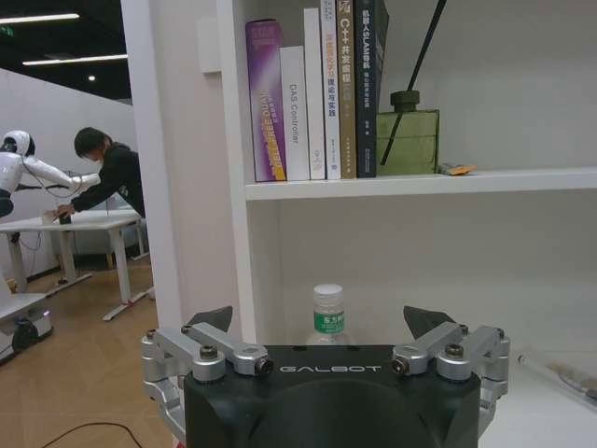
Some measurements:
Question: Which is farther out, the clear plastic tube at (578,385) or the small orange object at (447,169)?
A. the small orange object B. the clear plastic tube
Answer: B

